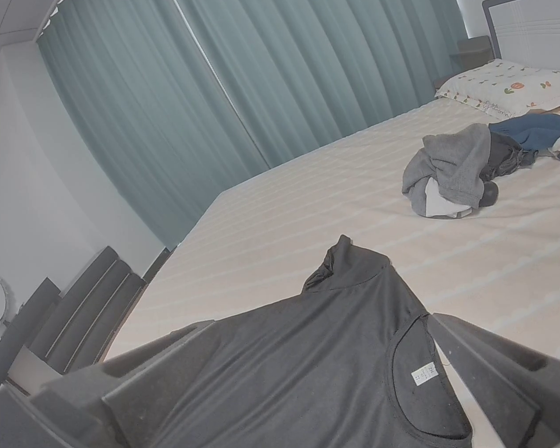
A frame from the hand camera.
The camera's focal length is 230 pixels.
| the spot at pixel [425, 173] distance from lens (inches) | 18.1 |
| straight-line distance the spot at pixel [240, 148] to the spot at pixel [123, 243] (inches) | 62.2 |
| depth of the spot at pixel [335, 384] (inches) | 11.5 |
